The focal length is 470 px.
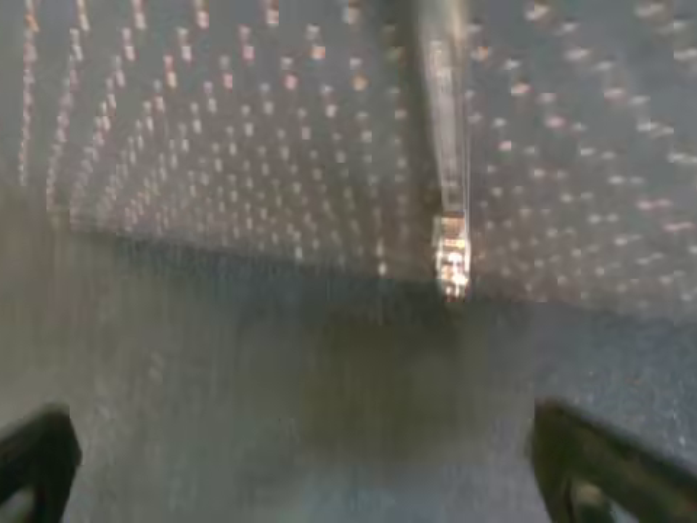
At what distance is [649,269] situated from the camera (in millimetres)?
211

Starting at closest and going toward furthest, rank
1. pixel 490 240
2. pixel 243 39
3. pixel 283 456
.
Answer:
pixel 243 39
pixel 490 240
pixel 283 456

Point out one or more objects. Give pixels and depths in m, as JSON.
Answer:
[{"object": "slim metal shaft", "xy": [445, 160], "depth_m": 0.181}]

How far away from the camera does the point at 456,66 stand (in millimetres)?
145

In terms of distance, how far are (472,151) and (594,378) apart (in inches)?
5.85

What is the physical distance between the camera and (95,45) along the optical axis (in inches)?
6.52

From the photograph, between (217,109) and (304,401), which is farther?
(304,401)

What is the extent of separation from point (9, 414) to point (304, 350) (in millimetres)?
200

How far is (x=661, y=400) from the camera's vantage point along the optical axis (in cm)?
24.4

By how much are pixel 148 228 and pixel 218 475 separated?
154mm

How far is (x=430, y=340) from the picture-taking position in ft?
0.889

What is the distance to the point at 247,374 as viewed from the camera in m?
0.275

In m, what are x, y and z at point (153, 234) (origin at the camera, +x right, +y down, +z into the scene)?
(-0.128, -0.018, 0.296)

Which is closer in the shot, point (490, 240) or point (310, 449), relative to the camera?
point (490, 240)

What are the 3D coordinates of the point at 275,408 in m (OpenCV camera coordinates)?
(-0.042, 0.084, 0.264)

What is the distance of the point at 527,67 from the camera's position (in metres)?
0.141

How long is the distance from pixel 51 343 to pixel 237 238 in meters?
0.157

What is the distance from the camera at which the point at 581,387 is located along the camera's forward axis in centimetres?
25.1
